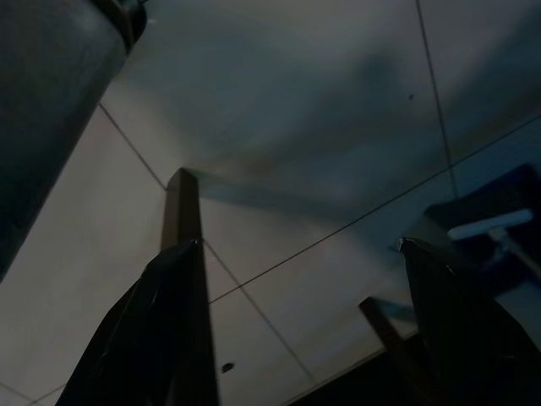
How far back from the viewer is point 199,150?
0.61 m

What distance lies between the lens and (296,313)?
2.873ft

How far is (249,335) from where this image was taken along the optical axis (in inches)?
33.90

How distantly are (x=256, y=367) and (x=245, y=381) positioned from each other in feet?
0.16

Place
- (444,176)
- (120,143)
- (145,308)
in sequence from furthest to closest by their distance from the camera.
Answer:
(444,176) > (120,143) > (145,308)

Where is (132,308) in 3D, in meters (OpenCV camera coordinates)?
(-0.030, 0.024, 0.074)

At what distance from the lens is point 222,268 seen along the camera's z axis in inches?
29.98

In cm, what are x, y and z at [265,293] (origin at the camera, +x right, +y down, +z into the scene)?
(-1.5, 22.9, 83.1)

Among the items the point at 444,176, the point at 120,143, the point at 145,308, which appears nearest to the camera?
the point at 145,308

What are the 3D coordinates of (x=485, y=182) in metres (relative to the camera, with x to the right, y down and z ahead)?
(0.550, -0.043, 0.870)

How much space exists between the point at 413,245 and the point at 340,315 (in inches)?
34.51

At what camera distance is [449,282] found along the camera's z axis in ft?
0.28

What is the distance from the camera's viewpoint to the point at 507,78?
0.80 metres

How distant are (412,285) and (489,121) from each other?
894 millimetres

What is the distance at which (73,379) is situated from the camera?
64mm

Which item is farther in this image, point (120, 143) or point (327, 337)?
point (327, 337)

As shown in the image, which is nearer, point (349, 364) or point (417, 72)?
point (417, 72)

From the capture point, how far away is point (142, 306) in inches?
2.94

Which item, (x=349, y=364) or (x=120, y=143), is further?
(x=349, y=364)

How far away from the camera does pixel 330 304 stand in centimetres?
89.6

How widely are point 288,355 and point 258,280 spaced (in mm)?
261

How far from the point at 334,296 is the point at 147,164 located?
22.55 inches

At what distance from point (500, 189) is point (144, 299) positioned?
40.49 inches
